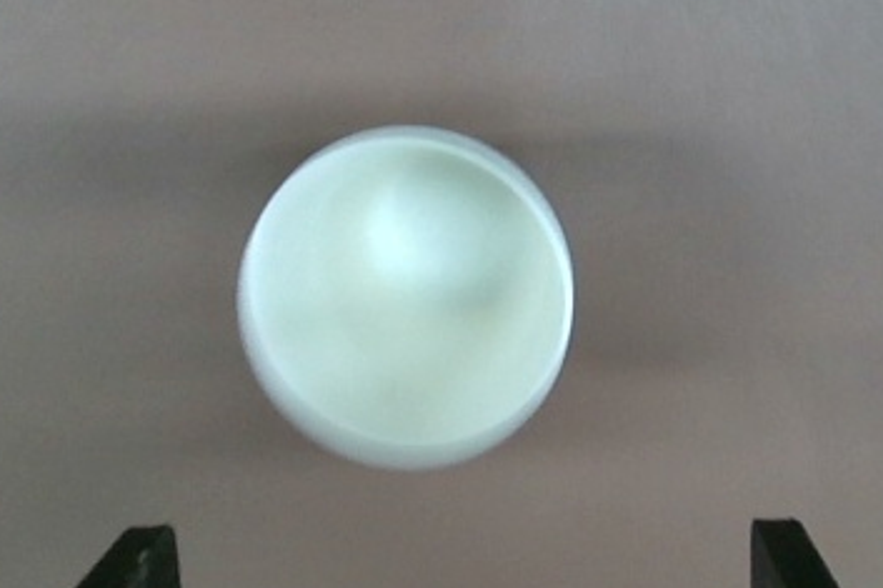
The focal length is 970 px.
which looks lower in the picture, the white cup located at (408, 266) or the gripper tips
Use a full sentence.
The gripper tips are lower in the picture.
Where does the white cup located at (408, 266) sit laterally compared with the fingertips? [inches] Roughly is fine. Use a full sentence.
Laterally, the white cup located at (408, 266) lies away from the gripper tips by 1 inch left.
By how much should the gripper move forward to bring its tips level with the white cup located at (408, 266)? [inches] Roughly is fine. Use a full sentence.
For the fingertips to be even with the white cup located at (408, 266), the arm must advance 5 inches.
